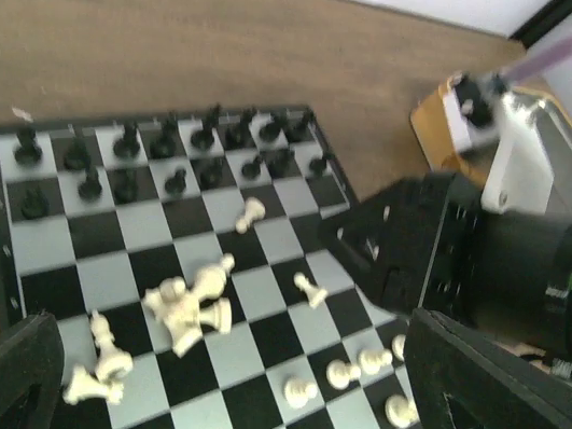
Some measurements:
(1) Does the board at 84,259 lie closer than 10 cm to the tips of the claw? (yes/no)
Solution: No.
(2) Does the cream-white pawn at 254,210 lie closer than 10 cm to the tips of the claw? (yes/no)
Solution: No.
